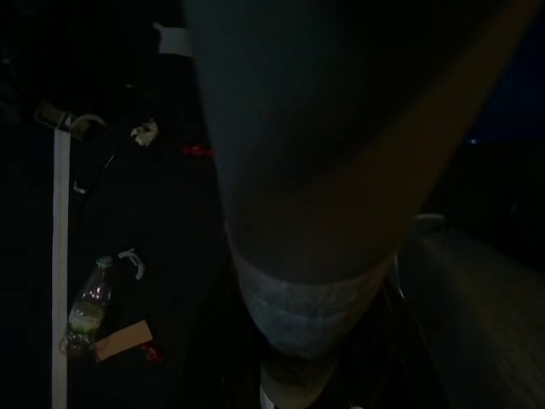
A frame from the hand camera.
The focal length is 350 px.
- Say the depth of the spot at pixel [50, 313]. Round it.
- 65 cm
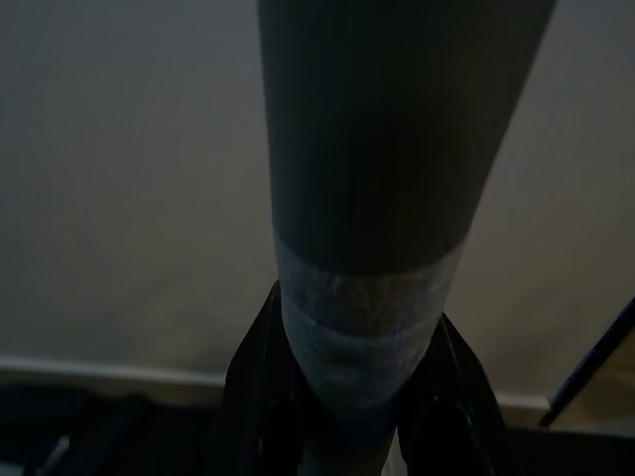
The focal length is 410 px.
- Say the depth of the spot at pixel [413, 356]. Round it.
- 6 cm
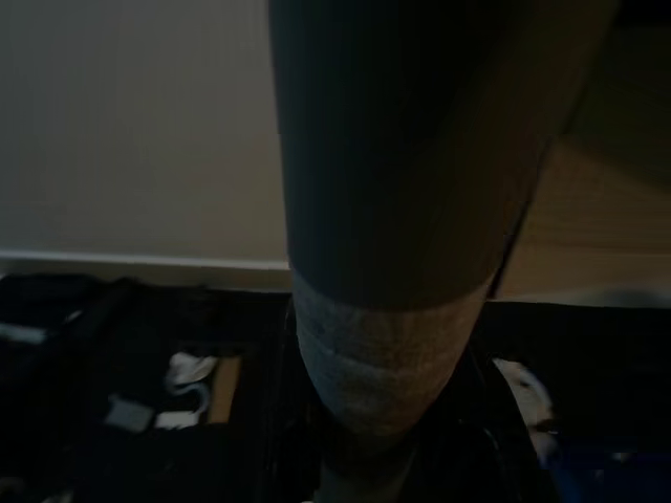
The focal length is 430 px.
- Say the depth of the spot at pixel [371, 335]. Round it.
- 5 cm
